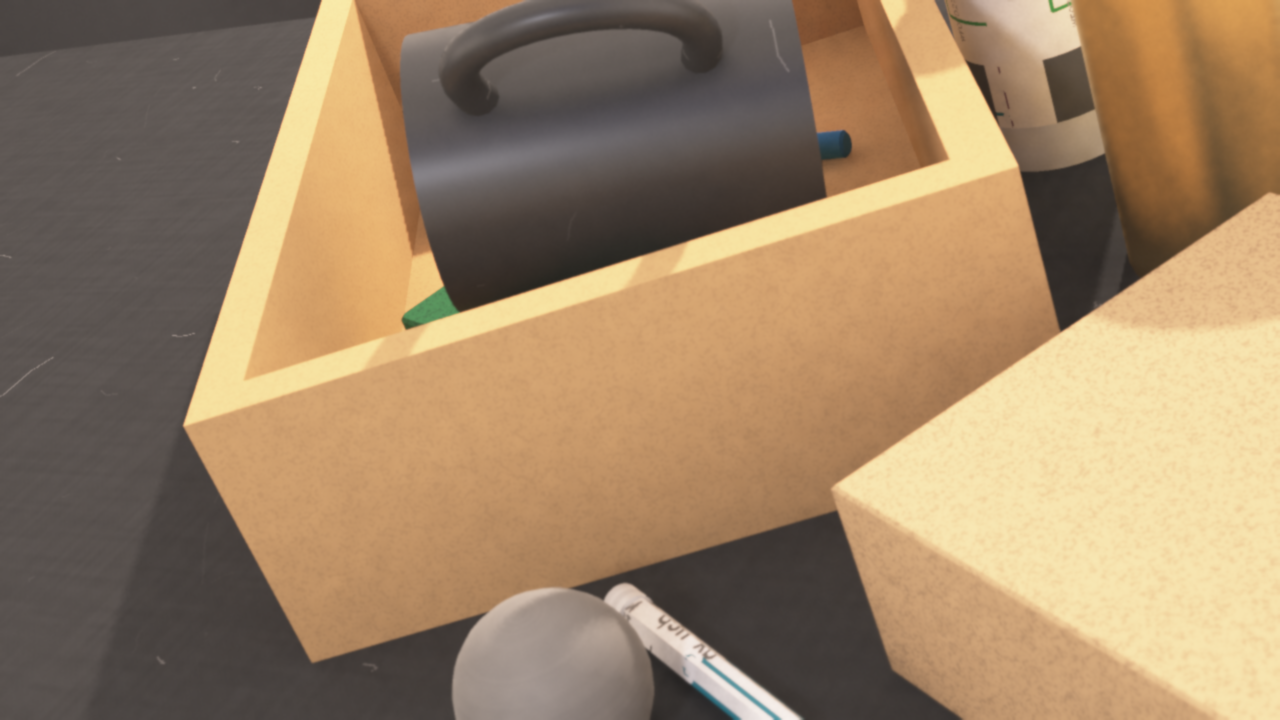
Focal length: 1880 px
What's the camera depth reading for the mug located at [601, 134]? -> 46.5 cm
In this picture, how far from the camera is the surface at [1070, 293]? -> 50.5 cm
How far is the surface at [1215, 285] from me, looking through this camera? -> 39.4 cm
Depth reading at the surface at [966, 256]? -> 42.4 cm
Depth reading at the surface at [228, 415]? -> 43.8 cm
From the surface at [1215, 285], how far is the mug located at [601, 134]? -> 15.4 cm
